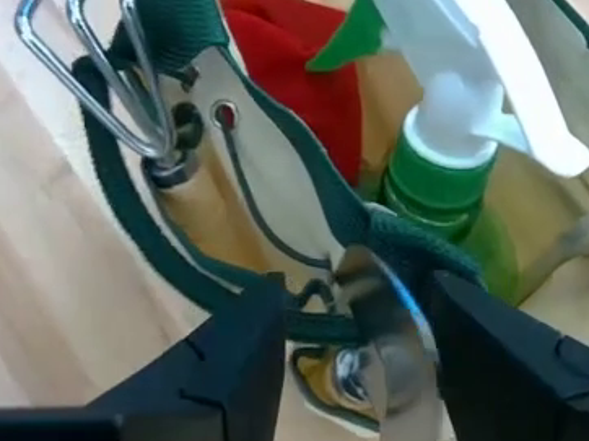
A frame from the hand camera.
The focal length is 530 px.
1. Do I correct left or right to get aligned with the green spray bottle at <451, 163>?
right
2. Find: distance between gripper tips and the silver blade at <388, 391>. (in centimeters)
2
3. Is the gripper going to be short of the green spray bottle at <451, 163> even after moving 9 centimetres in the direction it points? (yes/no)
no
